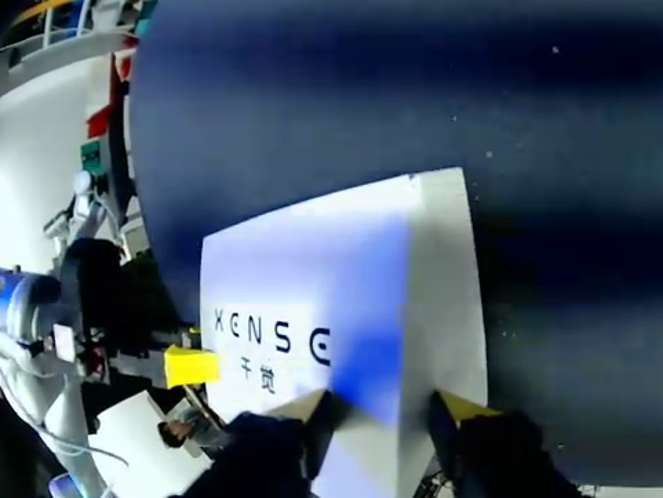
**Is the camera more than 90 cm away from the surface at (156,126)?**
no

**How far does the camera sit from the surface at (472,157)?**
around 11.6 cm

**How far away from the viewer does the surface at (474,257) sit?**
around 11.9 cm

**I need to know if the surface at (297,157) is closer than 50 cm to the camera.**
yes

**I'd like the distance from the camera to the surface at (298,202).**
around 20.3 cm

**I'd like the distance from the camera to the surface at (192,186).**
around 32.6 cm

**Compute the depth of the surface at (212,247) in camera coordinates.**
around 21.3 cm

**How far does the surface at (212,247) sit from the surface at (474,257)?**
around 18.3 cm

